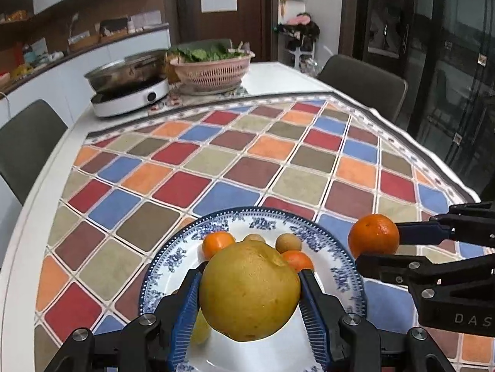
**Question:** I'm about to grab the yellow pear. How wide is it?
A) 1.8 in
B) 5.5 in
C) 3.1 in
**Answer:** A

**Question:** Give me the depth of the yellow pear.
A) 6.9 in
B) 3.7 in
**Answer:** B

